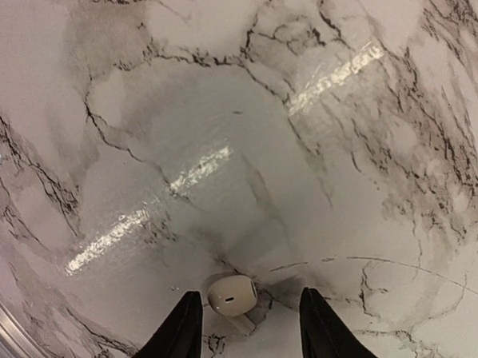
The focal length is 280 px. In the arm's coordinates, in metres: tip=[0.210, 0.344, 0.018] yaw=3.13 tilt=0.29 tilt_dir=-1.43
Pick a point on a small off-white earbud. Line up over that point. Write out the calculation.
Small off-white earbud: pixel (232, 296)
Going straight down, the gripper lands at: (252, 302)
Gap right in the picture ≈ -0.007 m
Gap up in the picture ≈ 0.004 m
Picture right, in the arm's axes = (cos(yaw), sin(yaw)) = (cos(3.13), sin(3.13)) = (-1.000, 0.012)
Picture up, in the arm's axes = (-sin(yaw), cos(yaw)) = (-0.012, -1.000)
Move = gap right × picture right + gap up × picture up = -0.007 × (-1.000, 0.012) + 0.004 × (-0.012, -1.000) = (0.007, -0.004) m
New position = tip + move = (0.210, 0.344) + (0.007, -0.004) = (0.217, 0.340) m
Length of the move = √(0.007² + (-0.004)²) = 0.008 m
Lined up before moving (within 0.02 m)? 0.008 < 0.02, so yes
